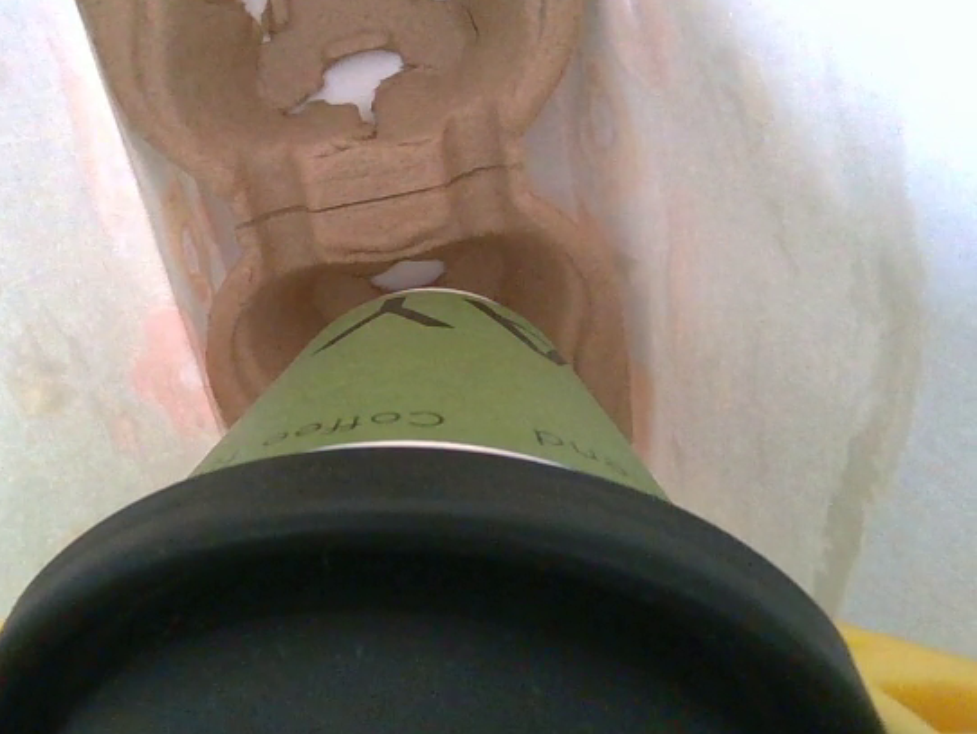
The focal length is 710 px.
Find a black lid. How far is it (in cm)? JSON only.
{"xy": [357, 624], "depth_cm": 5.1}
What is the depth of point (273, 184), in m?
0.164
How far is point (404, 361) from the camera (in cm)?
9.4
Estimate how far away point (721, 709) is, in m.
0.056
